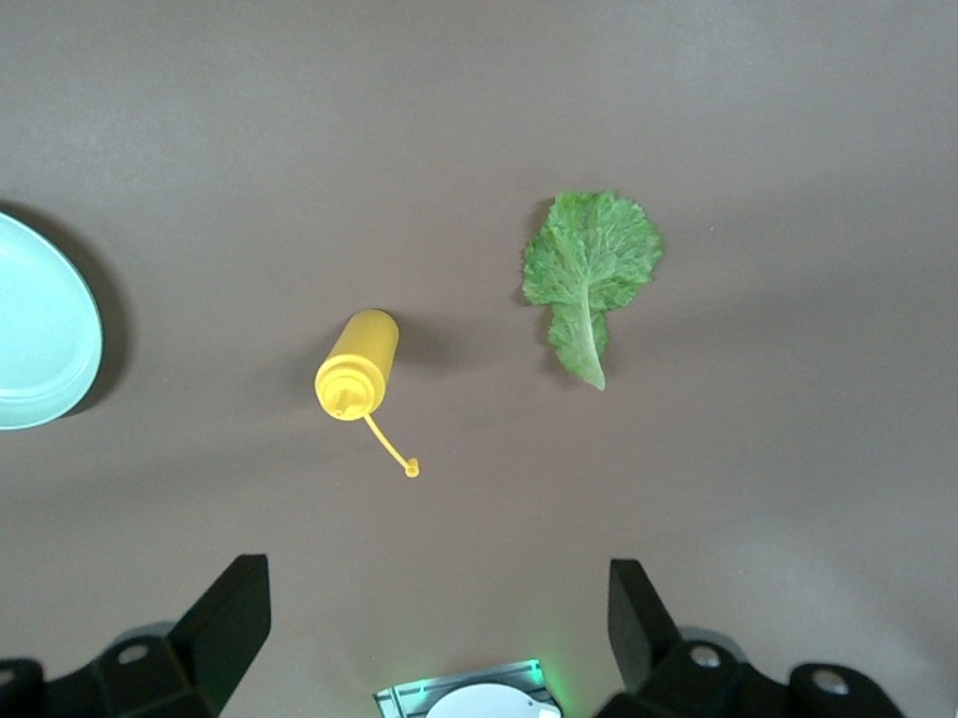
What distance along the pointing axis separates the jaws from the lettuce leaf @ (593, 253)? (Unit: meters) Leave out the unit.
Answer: 0.345
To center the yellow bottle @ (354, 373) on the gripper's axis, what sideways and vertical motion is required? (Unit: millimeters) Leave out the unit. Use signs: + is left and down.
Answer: 72, -26
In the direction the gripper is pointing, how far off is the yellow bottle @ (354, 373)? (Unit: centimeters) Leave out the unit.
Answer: 22.7
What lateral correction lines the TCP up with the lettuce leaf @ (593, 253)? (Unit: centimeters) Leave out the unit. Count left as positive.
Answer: -10.9
